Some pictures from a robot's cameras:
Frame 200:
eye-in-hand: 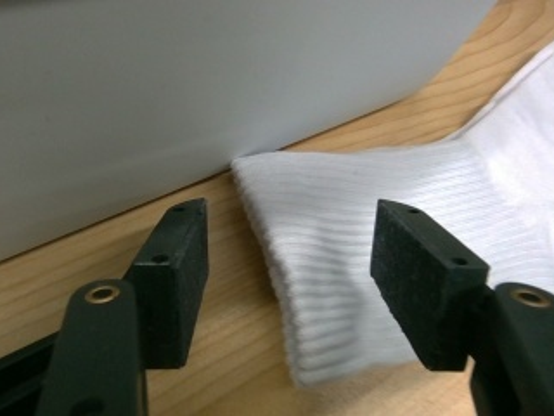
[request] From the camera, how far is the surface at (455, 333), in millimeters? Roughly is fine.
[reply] 78 millimeters
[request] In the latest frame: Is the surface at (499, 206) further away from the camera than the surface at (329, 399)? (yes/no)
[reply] yes
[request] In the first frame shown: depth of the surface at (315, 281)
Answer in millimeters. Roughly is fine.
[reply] 159 millimeters
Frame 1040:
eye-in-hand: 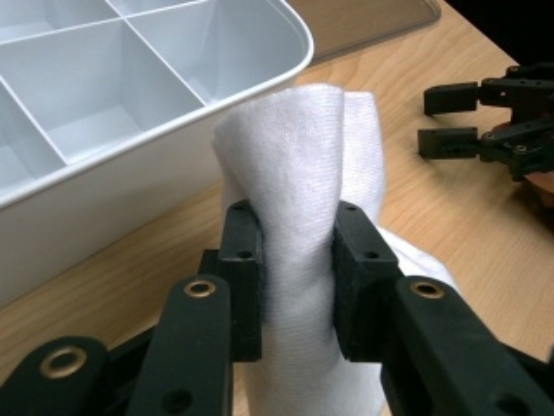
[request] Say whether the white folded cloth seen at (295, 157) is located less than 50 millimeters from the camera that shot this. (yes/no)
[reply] no
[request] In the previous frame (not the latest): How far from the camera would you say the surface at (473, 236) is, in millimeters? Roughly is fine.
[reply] 200 millimeters
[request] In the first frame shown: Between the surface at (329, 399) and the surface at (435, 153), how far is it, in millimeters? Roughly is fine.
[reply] 143 millimeters
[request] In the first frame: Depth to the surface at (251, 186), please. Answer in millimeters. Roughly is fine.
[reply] 173 millimeters
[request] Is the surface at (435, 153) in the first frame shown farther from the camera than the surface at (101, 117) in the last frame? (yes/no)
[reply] no
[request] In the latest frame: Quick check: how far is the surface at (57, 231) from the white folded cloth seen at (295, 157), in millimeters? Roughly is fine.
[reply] 136 millimeters
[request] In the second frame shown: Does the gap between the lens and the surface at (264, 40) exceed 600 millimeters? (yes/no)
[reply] no
